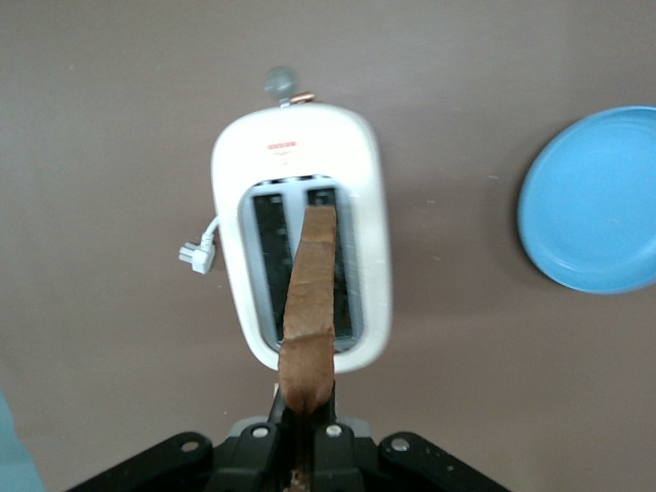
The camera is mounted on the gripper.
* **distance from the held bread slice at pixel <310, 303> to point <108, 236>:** 43 cm
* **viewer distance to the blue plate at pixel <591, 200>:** 43 cm
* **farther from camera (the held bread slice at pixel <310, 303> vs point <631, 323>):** point <631, 323>
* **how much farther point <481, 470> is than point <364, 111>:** 13 cm
